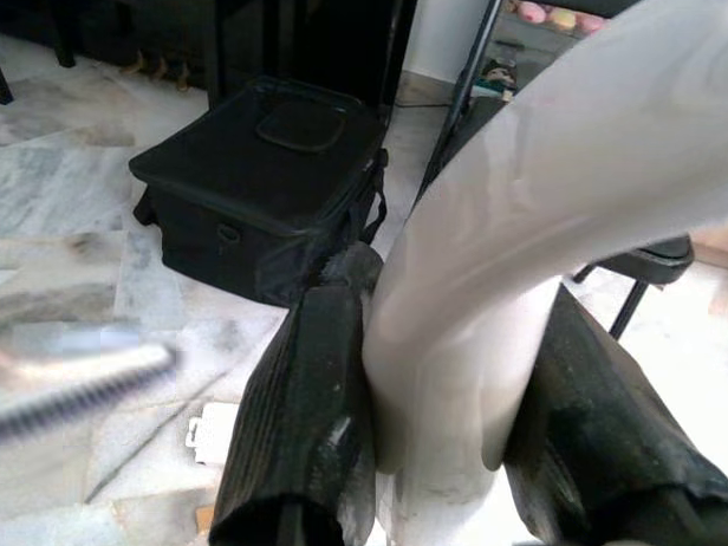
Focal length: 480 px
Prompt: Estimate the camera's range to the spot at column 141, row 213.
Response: Close to 1018 millimetres.

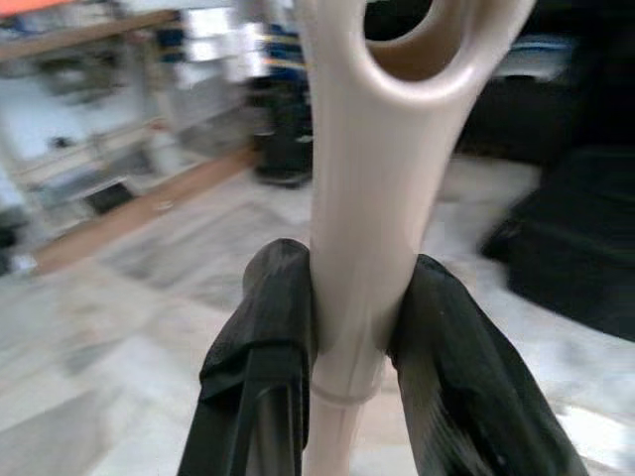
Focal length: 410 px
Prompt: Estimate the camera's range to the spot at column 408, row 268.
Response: Close to 75 millimetres.

